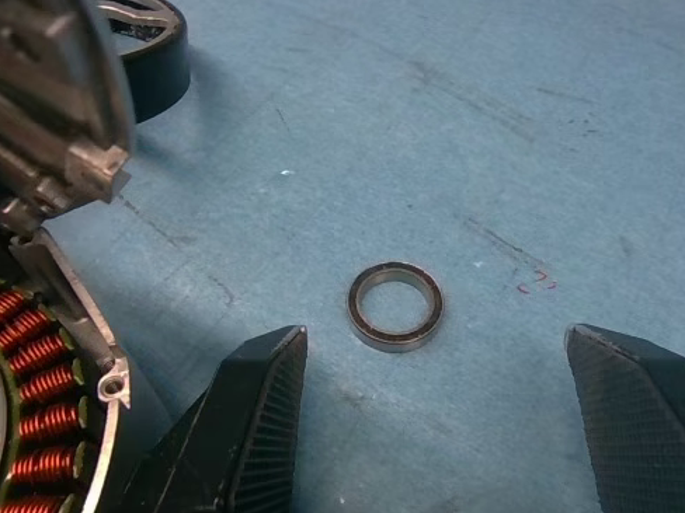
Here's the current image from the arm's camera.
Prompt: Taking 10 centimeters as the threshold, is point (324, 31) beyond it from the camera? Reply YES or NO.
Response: YES.

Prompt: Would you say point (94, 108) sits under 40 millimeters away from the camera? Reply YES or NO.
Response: NO.

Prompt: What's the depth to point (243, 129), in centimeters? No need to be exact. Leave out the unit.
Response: 16

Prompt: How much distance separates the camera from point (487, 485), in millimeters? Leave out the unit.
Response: 100

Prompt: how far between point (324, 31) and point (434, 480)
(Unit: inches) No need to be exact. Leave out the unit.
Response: 6

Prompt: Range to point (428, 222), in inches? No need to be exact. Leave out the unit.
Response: 6

